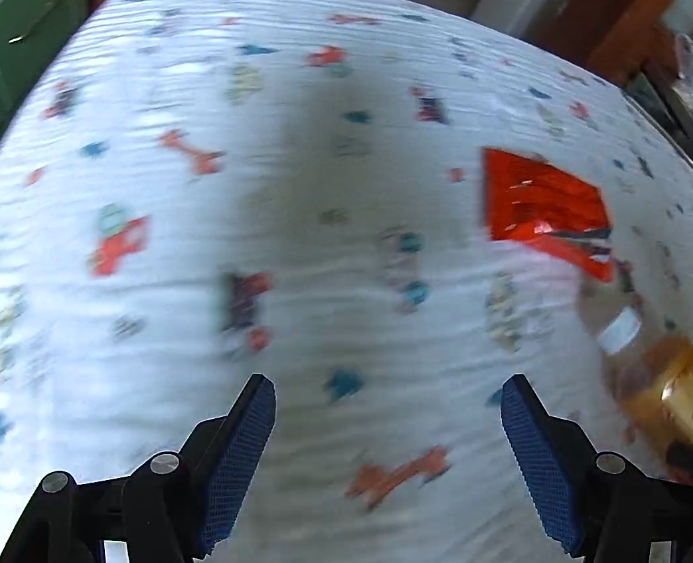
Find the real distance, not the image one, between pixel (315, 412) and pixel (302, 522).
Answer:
2.1 in
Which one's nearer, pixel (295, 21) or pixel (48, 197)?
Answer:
Pixel (48, 197)
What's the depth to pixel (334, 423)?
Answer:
7.2 in
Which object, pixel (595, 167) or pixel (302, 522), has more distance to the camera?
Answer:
Pixel (595, 167)
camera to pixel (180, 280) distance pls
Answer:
7.7 in
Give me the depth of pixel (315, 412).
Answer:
7.3 in
